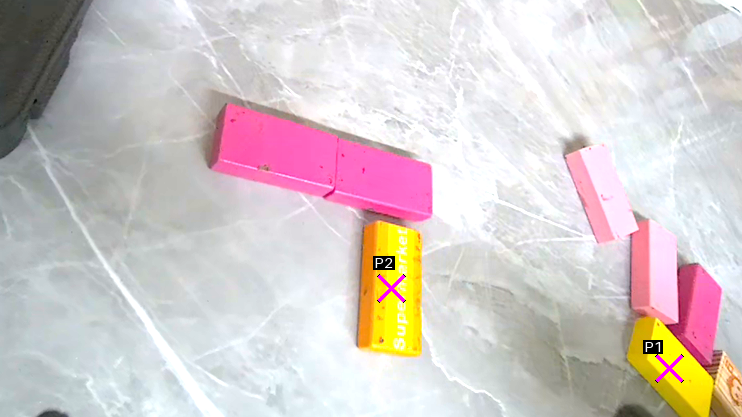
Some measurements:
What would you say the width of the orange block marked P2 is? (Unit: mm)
Around 32 millimetres, I'd say.
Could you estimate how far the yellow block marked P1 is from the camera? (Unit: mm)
342 millimetres.
